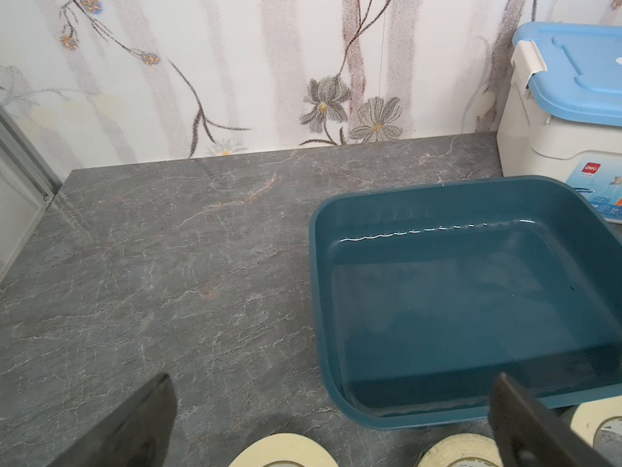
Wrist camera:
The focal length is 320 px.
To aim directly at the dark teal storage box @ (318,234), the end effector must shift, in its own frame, down.
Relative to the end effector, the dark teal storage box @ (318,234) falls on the left.
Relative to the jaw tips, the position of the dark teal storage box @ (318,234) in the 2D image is higher.
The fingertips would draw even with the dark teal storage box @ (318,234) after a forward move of 28 cm.
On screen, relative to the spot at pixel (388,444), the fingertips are higher.
